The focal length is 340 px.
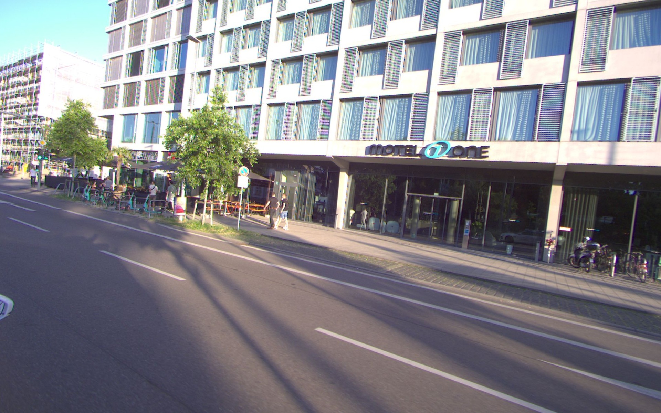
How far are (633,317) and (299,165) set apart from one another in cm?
1948

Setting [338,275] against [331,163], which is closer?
[338,275]

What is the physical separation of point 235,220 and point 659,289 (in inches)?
753

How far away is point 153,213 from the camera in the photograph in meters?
18.8

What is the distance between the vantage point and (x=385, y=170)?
2063 cm

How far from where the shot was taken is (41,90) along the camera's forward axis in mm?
56879

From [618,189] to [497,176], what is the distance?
15.9 feet

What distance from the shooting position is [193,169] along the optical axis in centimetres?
1558

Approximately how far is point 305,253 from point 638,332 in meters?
8.79

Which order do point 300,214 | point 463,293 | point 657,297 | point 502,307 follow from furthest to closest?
point 300,214 → point 657,297 → point 463,293 → point 502,307

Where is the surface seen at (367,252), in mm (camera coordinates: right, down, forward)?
(1393, 1369, 13217)

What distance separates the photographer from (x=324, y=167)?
902 inches

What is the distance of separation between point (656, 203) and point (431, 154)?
38616 millimetres

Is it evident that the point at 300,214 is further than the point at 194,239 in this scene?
Yes

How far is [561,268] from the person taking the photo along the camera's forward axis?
14370 millimetres

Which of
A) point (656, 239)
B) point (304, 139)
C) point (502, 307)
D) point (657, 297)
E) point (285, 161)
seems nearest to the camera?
point (502, 307)

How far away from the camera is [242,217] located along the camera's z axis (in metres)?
22.2

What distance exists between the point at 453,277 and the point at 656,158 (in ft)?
30.6

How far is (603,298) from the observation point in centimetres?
938

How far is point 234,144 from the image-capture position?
14481 millimetres

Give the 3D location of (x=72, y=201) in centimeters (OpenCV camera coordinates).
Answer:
(-1693, -91, 2213)

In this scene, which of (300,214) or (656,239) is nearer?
(300,214)

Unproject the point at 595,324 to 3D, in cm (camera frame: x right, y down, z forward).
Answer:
(556, 221, 718)
